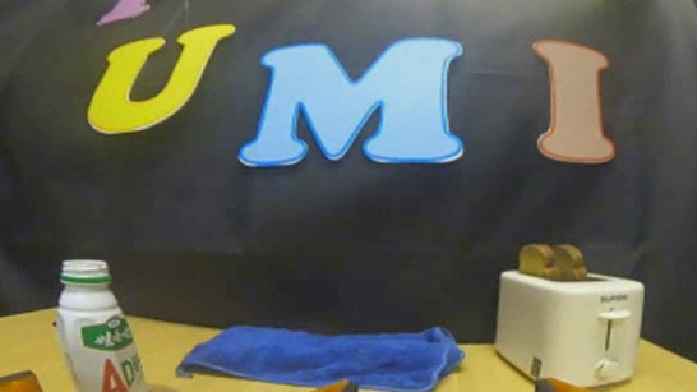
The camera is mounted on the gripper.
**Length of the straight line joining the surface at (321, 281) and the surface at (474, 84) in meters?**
0.436m.

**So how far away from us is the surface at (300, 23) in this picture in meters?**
0.658m.

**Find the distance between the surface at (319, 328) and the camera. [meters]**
0.587m.

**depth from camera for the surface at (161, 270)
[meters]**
0.646m.

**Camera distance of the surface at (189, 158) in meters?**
0.651m.

